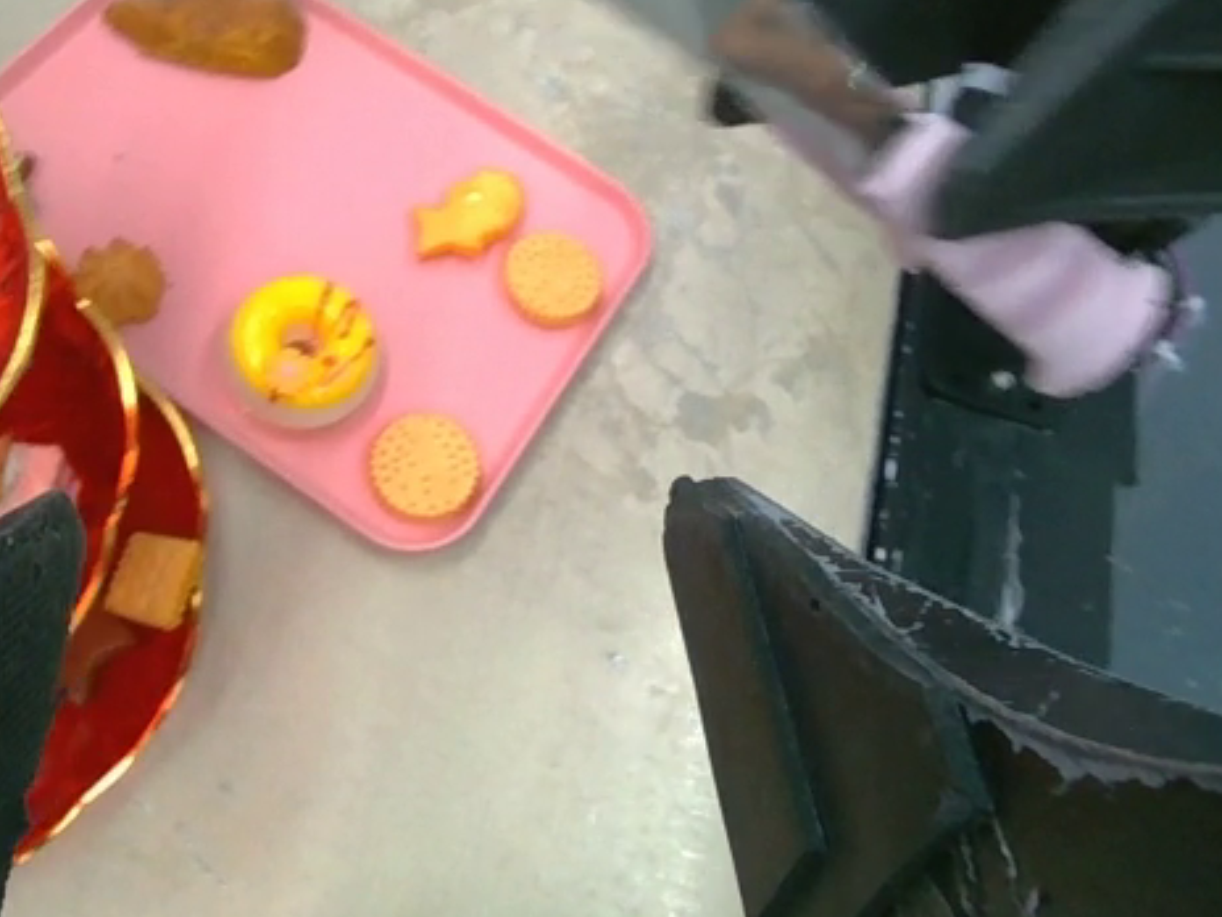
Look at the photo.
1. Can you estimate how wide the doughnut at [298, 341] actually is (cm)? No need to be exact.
6cm.
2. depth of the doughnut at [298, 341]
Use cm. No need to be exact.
50cm.
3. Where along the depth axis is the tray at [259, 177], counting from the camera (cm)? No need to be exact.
55cm.
